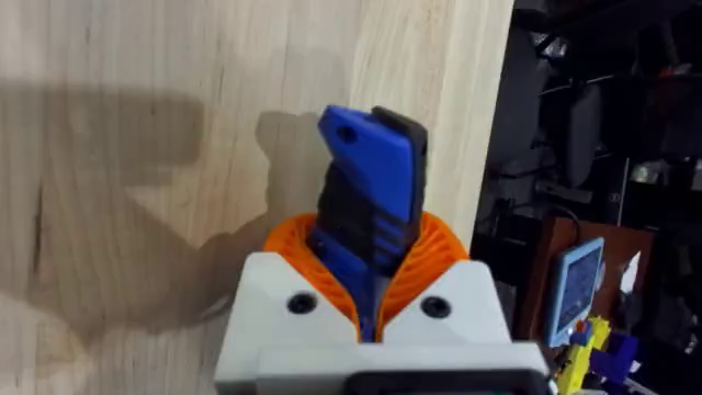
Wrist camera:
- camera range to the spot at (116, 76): 15.9 centimetres
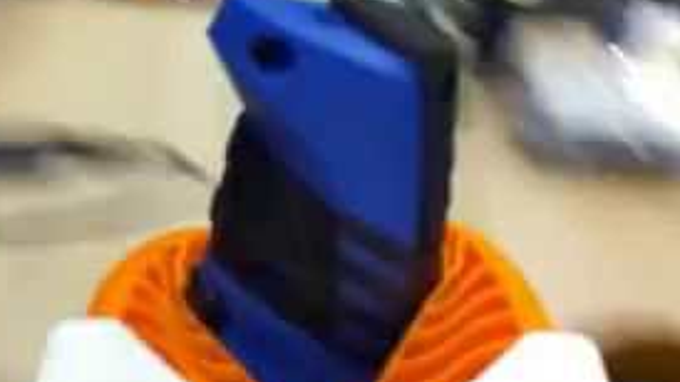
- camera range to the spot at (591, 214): 76.3 centimetres
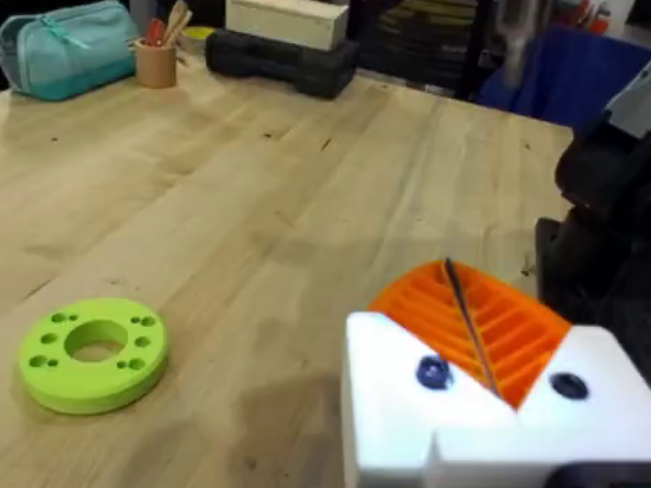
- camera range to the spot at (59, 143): 60.1 centimetres
